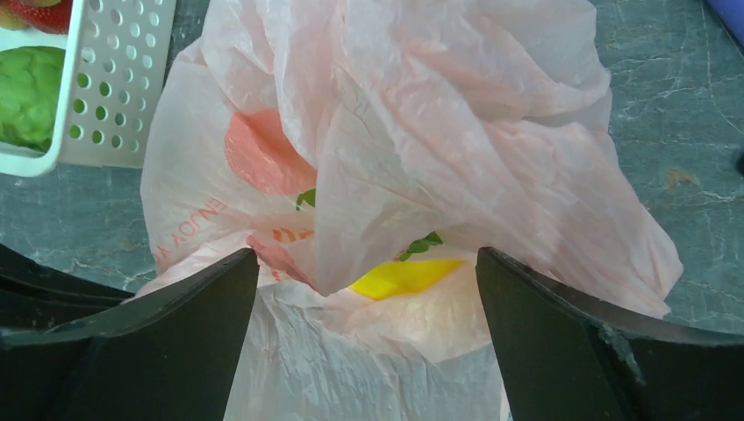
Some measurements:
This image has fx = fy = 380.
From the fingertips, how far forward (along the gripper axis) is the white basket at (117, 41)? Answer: 148 millimetres
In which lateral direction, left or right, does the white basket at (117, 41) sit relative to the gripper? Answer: left
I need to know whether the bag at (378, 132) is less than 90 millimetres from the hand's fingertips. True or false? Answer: true
